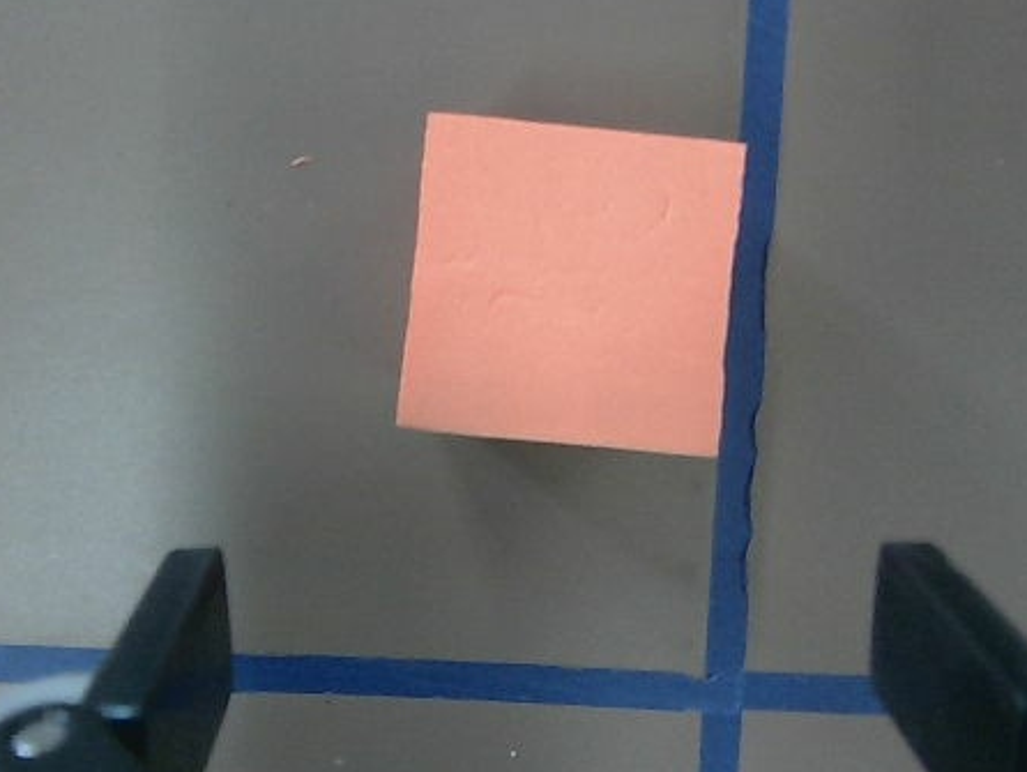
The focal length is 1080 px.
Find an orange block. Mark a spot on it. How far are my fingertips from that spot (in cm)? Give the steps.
Where the fingertips would meet: at (547, 575), depth ≈ 15.9 cm
Orange block: at (572, 282), depth ≈ 20.3 cm
Forward = object depth - fingertip depth = 20.3 - 15.9 = 4.4 cm
Right of the fingertips ≈ 0.8 cm
Down from the fingertips ≈ -4.5 cm
Total distance = √(forward² + right² + down²) = √(4.4² + 0.8² + (-4.5)²) = 6.3 cm
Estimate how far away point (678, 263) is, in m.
0.203
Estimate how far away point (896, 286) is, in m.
0.263
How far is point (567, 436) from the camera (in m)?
0.203
